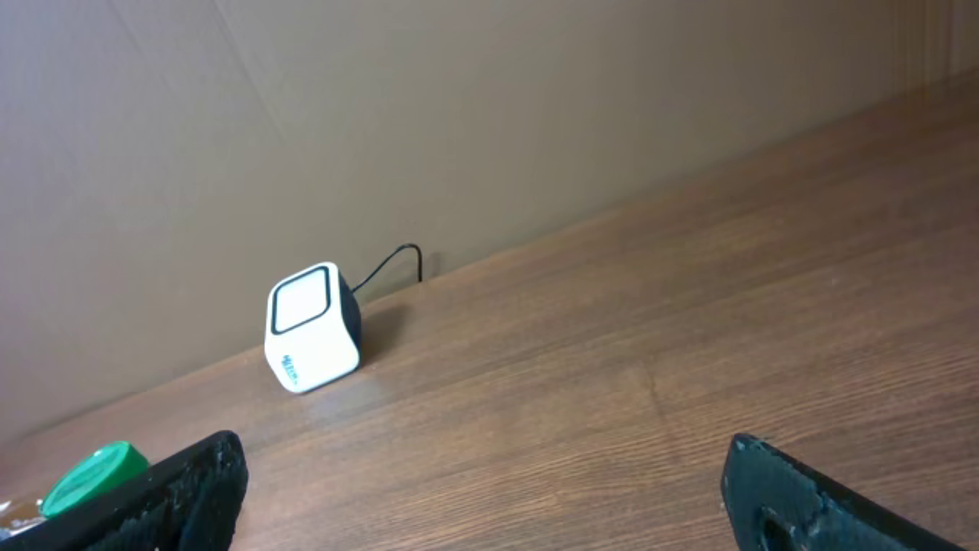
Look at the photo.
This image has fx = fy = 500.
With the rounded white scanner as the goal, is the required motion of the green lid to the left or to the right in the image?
right
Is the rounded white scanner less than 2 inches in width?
nope
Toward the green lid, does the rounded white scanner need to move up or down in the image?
down
